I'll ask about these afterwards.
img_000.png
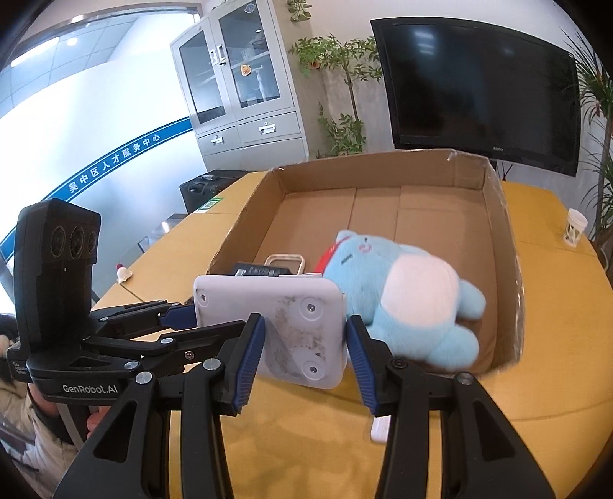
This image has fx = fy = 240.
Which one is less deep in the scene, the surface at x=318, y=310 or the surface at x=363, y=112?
surface at x=318, y=310
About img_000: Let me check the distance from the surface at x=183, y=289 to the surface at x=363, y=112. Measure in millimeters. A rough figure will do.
1302
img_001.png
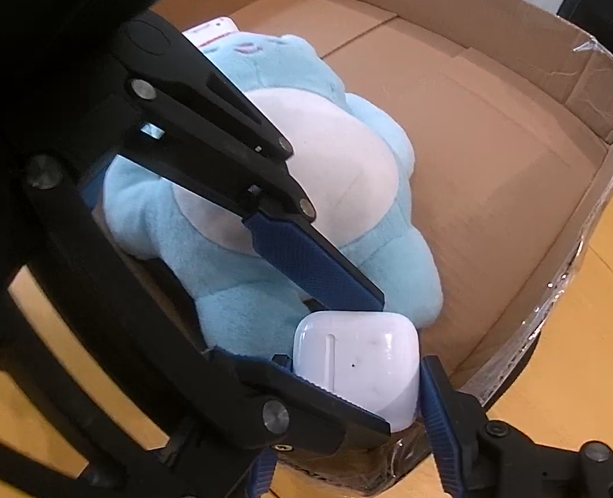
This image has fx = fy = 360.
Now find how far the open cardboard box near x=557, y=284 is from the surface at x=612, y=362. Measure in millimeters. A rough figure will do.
234
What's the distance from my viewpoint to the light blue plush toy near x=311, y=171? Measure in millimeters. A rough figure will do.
136
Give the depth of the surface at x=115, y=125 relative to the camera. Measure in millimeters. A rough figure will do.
70
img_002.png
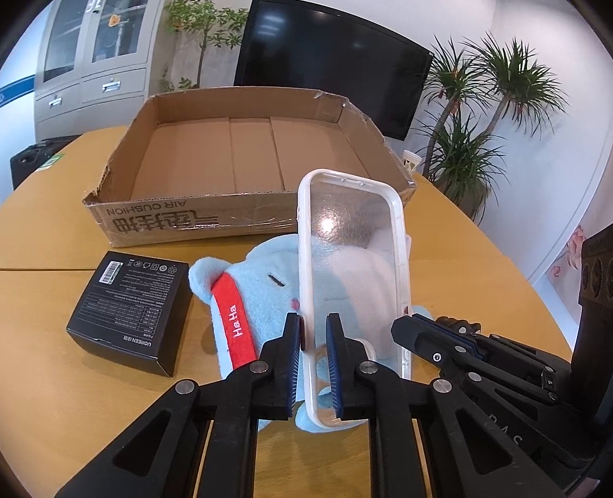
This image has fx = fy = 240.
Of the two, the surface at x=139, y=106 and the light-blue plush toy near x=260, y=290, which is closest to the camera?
light-blue plush toy near x=260, y=290
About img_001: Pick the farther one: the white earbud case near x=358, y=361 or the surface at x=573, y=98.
surface at x=573, y=98
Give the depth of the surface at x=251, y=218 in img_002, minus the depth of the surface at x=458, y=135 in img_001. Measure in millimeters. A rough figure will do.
35
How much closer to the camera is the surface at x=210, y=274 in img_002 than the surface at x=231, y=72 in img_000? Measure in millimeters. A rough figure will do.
782
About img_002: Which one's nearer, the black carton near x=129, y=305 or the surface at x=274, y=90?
black carton near x=129, y=305
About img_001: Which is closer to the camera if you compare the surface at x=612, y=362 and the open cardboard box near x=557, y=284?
open cardboard box near x=557, y=284
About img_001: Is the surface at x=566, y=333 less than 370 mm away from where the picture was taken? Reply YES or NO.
YES.
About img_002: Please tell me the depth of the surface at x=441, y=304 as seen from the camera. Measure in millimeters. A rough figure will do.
300
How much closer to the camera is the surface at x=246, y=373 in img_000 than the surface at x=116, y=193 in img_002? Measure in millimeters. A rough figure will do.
160
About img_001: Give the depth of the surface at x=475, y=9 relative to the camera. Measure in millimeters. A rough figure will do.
246
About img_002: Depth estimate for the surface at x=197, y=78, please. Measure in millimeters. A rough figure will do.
1028
